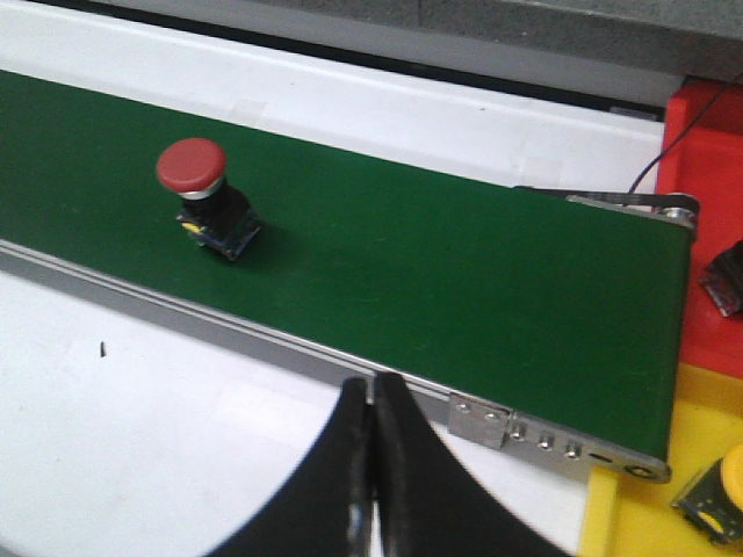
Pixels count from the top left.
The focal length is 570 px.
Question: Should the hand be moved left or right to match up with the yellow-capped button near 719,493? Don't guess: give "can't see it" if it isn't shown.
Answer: right

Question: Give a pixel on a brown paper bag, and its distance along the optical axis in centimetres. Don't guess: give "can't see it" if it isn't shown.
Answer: can't see it

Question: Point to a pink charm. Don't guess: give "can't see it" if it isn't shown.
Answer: can't see it

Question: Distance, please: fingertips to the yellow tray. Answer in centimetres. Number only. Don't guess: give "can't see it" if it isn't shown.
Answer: 28.9

